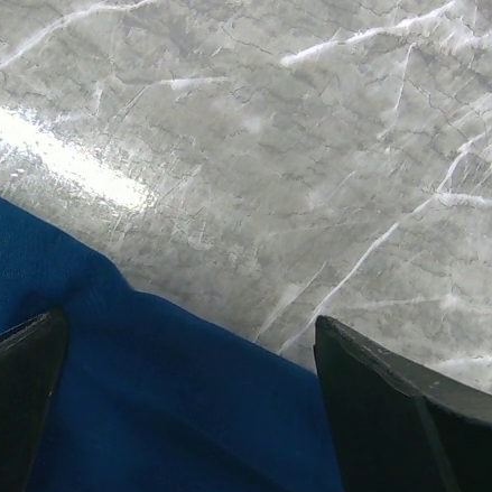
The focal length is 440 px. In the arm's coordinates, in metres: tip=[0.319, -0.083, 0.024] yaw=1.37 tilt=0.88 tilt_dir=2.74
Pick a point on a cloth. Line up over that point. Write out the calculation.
Cloth: at (185, 432)
Where the gripper would land: (181, 319)
Error right in the image: about 0.001 m
Error up in the image: about -0.042 m
Image right, in the arm's axes = (cos(yaw), sin(yaw)) = (cos(1.37), sin(1.37)) = (0.199, 0.980)
Image up, in the arm's axes = (-sin(yaw), cos(yaw)) = (-0.980, 0.199)
Move = error right * image right + error up * image up = 0.001 * (0.199, 0.980) + (-0.042) * (-0.980, 0.199) = (0.041, -0.007) m
New position = tip + move = (0.319, -0.083) + (0.041, -0.007) = (0.360, -0.090) m
Length of the move = sqrt(0.041^2 + (-0.007)^2) = 0.042 m
Already lined up (within 0.02 m)? 0.042 >= 0.02, so no
